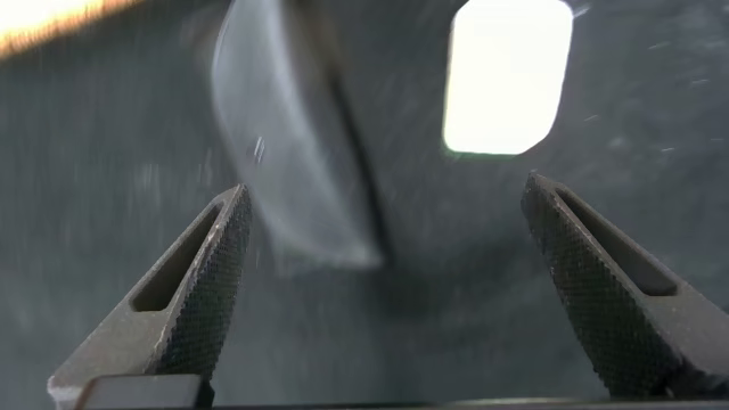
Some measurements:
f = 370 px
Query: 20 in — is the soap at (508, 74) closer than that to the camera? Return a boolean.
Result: True
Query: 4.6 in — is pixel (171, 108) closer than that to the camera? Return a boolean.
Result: False
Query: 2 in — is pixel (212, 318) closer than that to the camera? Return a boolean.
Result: False
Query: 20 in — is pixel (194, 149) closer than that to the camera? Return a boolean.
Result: True
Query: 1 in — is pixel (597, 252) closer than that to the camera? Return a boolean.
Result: False
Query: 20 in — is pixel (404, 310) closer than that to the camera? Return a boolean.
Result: True
